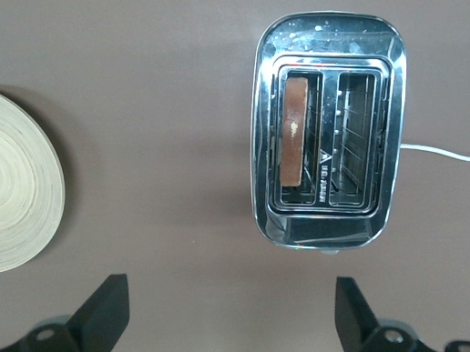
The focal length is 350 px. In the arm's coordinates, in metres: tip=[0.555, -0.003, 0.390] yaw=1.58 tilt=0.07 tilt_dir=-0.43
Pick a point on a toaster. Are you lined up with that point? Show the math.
Toaster: at (327, 37)
Spot straight below the gripper: (252, 176)
Gap right in the image ≈ 0.075 m
Gap up in the image ≈ 0.140 m
Image right, in the arm's axes = (cos(yaw), sin(yaw)) = (cos(1.58), sin(1.58)) = (-0.009, 1.000)
Image up, in the arm's axes = (-sin(yaw), cos(yaw)) = (-1.000, -0.009)
Move = gap right × image right + gap up × image up = 0.075 × (-0.009, 1.000) + 0.140 × (-1.000, -0.009) = (-0.141, 0.074) m
Goal = tip + move = (0.555, -0.003) + (-0.141, 0.074) = (0.414, 0.071) m
Distance to move = √((-0.141)² + 0.074²) = 0.159 m
Lined up (within 0.02 m)? 0.159 ≥ 0.02, so no
